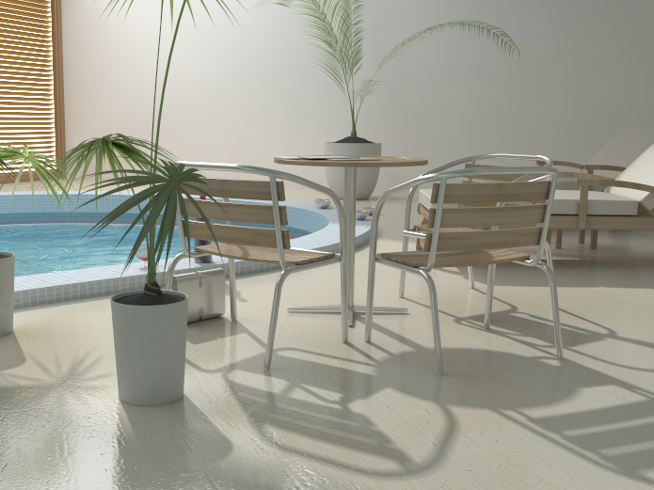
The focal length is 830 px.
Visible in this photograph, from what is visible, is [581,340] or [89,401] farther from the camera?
[581,340]

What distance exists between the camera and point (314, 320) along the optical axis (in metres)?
3.77

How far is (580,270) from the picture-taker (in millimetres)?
5175

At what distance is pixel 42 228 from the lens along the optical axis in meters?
8.69

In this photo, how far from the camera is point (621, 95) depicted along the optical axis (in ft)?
30.8

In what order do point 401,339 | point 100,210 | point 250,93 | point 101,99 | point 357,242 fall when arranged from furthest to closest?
point 101,99
point 250,93
point 100,210
point 357,242
point 401,339

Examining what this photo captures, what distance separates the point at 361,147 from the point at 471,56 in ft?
5.98

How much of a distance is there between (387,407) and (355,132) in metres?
7.17

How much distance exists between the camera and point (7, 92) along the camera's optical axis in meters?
11.4

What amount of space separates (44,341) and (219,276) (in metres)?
0.82

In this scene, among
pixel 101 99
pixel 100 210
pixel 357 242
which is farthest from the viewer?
pixel 101 99

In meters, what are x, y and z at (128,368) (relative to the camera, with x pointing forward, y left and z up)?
(2.58, 0.62, -0.39)

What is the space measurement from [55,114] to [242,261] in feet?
27.1

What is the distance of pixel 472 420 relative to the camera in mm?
2538

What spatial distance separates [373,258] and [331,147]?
6.20m

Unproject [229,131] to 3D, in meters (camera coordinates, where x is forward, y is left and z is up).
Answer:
(11.20, 1.32, 1.54)

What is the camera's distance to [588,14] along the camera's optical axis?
9382 millimetres

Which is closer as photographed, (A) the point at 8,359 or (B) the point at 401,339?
(A) the point at 8,359

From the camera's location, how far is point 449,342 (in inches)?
135

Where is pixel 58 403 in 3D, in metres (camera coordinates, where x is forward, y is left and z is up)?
(2.59, 0.84, -0.50)

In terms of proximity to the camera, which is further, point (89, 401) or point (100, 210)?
point (100, 210)

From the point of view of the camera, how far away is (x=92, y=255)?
23.0 ft

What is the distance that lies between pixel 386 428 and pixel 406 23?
27.4ft
